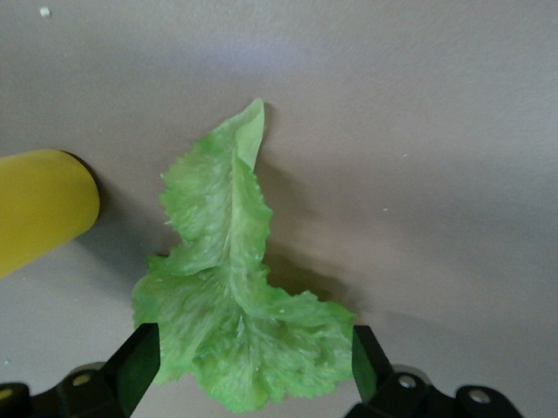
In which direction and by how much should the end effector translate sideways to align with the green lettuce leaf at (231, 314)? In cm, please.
left 1.5 cm
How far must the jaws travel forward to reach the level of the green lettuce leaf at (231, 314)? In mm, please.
10 mm
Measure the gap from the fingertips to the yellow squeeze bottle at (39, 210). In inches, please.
4.4 in
